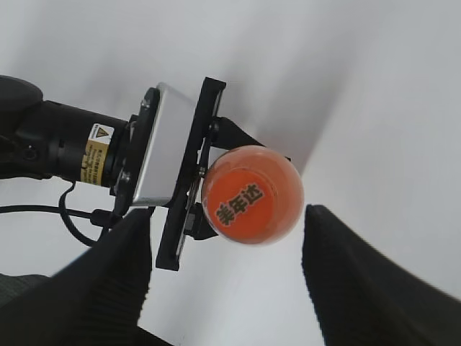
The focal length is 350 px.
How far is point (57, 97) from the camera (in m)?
0.428
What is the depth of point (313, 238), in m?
0.107
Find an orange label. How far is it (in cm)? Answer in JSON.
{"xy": [239, 207], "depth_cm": 14.9}
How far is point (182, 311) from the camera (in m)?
0.394
